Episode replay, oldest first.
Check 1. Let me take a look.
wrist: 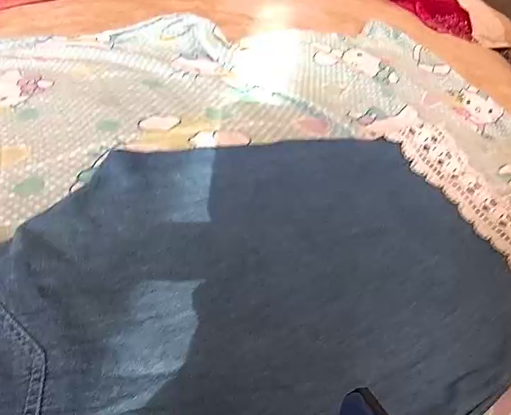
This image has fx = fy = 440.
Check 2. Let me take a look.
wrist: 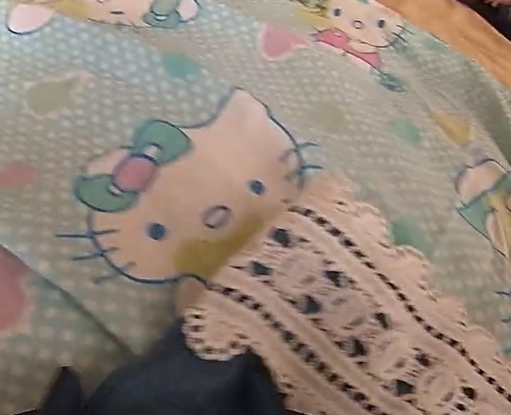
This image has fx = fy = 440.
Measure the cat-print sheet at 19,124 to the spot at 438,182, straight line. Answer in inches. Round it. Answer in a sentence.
The 3D distance between the cat-print sheet at 19,124 and the spot at 438,182 comes to 7 in.
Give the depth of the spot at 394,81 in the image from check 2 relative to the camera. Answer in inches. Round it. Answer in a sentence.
The camera sees the spot at 394,81 in the image from check 2 at a depth of 11 in.
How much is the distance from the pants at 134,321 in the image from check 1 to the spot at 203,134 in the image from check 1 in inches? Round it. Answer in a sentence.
The pants at 134,321 in the image from check 1 and the spot at 203,134 in the image from check 1 sit about 7 in from each other.
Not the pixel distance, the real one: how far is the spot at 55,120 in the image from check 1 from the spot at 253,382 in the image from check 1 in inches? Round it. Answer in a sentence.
Measured point to point, the spot at 55,120 in the image from check 1 and the spot at 253,382 in the image from check 1 are 10 in apart.
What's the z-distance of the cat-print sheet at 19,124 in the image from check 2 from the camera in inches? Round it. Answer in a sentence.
The cat-print sheet at 19,124 in the image from check 2 sits 6 in from the camera.
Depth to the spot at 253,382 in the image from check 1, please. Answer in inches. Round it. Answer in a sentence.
The camera sees the spot at 253,382 in the image from check 1 at a depth of 7 in.
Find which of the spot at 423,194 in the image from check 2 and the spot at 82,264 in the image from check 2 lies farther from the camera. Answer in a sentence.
Out of the spot at 423,194 in the image from check 2 and the spot at 82,264 in the image from check 2, the one further from the camera is the spot at 423,194 in the image from check 2.
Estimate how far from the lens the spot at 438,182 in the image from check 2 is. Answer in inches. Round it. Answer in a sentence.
Measured from the camera, the spot at 438,182 in the image from check 2 is 8 in away.
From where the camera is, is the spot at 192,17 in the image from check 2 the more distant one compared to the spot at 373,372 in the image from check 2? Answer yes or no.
Yes
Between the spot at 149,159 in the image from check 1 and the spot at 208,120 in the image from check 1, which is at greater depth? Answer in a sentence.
Comparing the spot at 208,120 in the image from check 1 and the spot at 149,159 in the image from check 1, the more distant object is the spot at 208,120 in the image from check 1.
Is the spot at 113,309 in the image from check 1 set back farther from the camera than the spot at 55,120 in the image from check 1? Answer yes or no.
No
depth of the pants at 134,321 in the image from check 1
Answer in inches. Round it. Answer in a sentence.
The estimated depth of the pants at 134,321 in the image from check 1 from the camera is 7 in.
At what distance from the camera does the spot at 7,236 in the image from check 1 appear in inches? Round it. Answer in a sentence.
By my estimate, the spot at 7,236 in the image from check 1 is 9 in from the camera.
